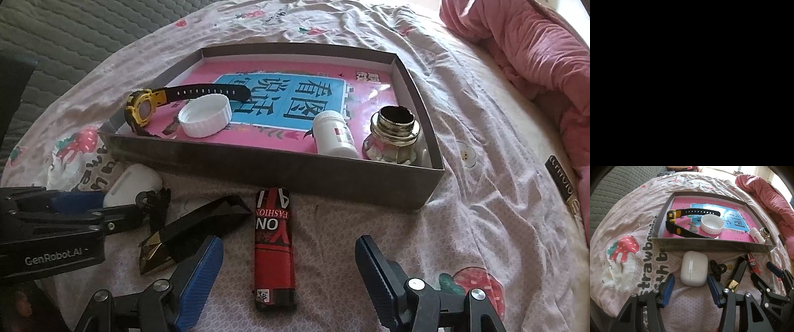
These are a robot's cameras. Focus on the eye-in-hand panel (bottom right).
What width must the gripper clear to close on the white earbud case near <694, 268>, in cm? 4.1 cm.
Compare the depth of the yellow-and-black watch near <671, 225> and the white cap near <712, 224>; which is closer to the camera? The yellow-and-black watch.
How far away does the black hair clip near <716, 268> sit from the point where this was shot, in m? 0.126 m.
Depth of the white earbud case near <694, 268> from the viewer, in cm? 11.6 cm.
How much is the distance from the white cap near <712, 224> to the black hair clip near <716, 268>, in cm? 9.1 cm.
